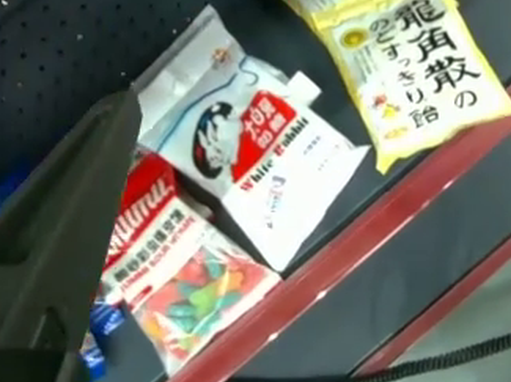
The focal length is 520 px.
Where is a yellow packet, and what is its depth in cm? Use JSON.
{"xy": [426, 90], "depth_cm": 47.2}
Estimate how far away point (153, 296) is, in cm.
46.3
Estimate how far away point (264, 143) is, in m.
0.480
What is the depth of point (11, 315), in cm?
7.1
